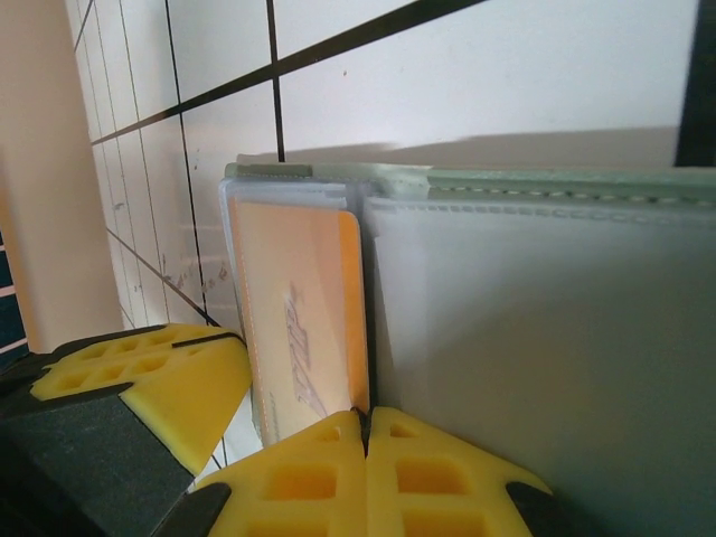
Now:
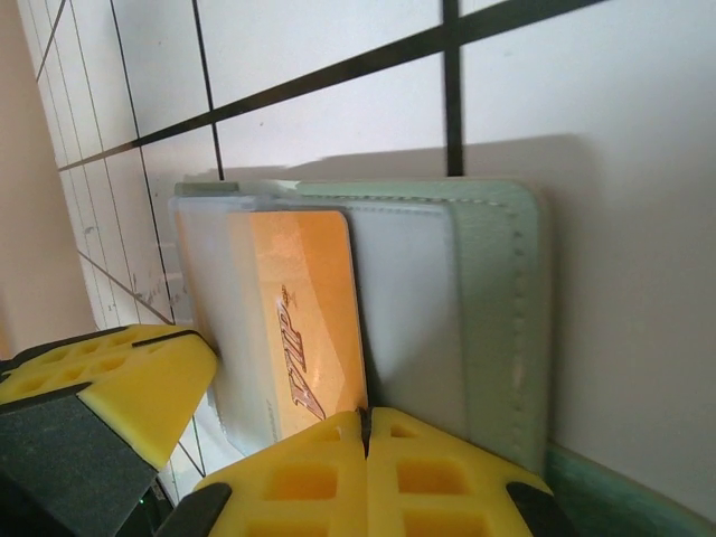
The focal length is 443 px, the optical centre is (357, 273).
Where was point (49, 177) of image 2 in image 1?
[82, 151]
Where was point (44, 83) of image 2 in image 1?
[81, 52]
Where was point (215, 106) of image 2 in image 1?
[279, 56]
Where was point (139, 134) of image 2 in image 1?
[180, 99]
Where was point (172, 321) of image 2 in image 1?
[203, 308]
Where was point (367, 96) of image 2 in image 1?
[530, 18]
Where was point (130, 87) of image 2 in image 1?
[173, 46]
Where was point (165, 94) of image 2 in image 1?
[214, 49]
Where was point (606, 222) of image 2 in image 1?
out of view
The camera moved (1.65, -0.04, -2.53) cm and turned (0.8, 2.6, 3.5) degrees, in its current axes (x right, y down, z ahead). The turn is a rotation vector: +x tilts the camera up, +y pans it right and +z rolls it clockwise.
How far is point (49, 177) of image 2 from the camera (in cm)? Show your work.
Same point in image 1: (82, 151)
Lens distortion: small
Corrected for the turn = (82, 151) rotated by (-0.8, -2.6, -3.5) degrees = (47, 172)
Disparity in y = 172 - 177 = -5 px, too small to triangulate
Depth by eye ≈ 56.1 cm
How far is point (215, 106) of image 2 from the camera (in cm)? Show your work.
Same point in image 1: (279, 56)
Lens distortion: small
Corrected for the turn = (279, 56) rotated by (-0.8, -2.6, -3.5) degrees = (246, 67)
Disparity in y = 67 - 106 = -39 px
Pixels from centre = 67 - 273 = -206 px
Depth = (focal length × move down - pixels from centre × move ahead) / disparity = (443 × (-0.04) - (-206) × (-2.53)) / (-39) = (-17.72 - 521.18) / (-39) = -538.9 / (-39) = 13.8 cm
